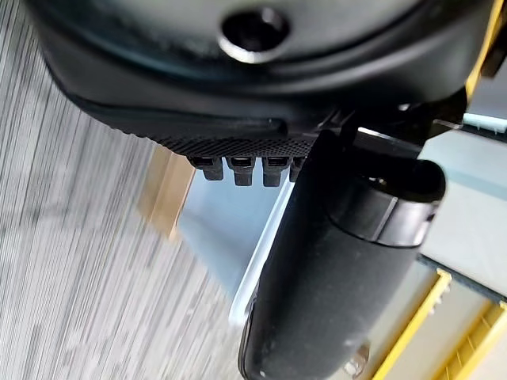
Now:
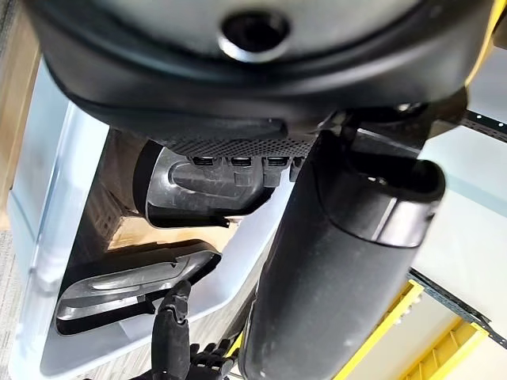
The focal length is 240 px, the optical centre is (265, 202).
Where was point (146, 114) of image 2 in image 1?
on the gripper
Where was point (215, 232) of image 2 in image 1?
hidden
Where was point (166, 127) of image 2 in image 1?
on the gripper
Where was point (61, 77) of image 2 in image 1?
on the gripper
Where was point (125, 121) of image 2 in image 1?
on the gripper
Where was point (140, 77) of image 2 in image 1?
on the gripper
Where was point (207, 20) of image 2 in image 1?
on the gripper
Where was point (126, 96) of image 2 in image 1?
on the gripper
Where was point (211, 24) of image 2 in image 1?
on the gripper
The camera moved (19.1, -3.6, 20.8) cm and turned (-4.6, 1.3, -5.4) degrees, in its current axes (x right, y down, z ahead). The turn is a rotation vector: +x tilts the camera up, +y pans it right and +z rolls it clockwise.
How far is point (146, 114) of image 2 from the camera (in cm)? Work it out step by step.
Same point in image 1: it moves with the camera, so can't triangulate
Estimated depth ≈ 5.5 cm
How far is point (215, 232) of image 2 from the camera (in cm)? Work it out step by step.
Same point in image 1: hidden, so can't triangulate
Estimated depth ≈ 48.5 cm
